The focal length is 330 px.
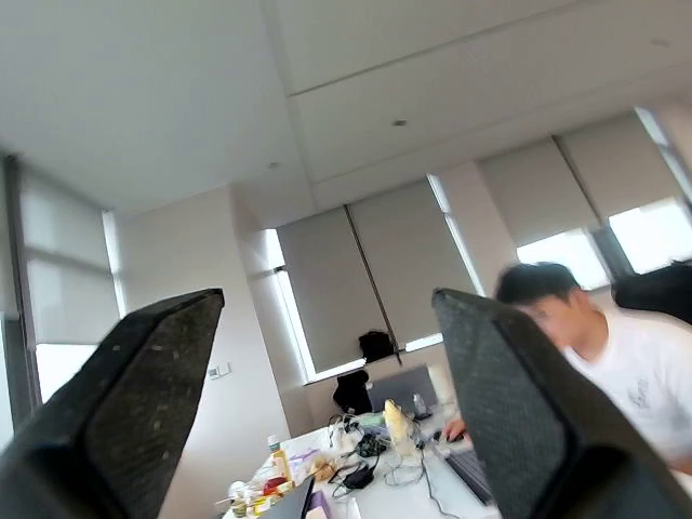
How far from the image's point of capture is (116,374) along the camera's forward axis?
0.060m

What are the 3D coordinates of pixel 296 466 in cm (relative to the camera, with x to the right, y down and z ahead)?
(-15.2, 73.9, 129.4)

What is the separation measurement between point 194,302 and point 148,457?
0.035 meters

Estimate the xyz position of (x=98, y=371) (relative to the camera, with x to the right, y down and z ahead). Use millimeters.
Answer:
(-44, 17, 61)

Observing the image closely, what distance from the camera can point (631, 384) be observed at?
2.607 ft

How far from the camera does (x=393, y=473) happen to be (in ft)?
3.461

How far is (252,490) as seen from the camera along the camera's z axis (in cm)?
121.7

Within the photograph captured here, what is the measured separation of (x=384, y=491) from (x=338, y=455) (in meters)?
0.395

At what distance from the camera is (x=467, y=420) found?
8.1cm

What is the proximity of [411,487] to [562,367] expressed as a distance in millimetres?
1054

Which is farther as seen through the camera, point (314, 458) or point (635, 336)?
point (314, 458)

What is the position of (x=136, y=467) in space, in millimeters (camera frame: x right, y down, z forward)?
(-38, 36, 63)

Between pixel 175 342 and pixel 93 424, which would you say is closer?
pixel 93 424

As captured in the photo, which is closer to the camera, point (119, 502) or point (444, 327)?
point (119, 502)

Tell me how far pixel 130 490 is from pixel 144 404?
1.5 centimetres

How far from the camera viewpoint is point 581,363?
2.804 ft

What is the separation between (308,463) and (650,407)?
1.085 metres

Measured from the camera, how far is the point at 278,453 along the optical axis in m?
1.258

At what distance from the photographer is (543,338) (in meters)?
0.066

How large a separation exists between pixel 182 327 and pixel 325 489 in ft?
4.042

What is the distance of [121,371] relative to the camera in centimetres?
6.1

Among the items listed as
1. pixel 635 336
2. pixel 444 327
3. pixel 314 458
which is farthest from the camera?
pixel 314 458

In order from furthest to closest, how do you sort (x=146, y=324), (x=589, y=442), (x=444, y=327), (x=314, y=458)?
(x=314, y=458) > (x=444, y=327) > (x=146, y=324) > (x=589, y=442)
